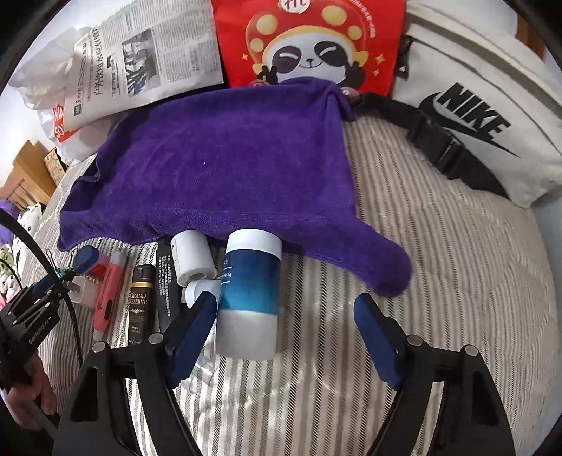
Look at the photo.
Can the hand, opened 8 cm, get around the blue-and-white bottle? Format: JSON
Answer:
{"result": true}
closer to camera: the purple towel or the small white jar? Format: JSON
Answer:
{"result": "small white jar"}
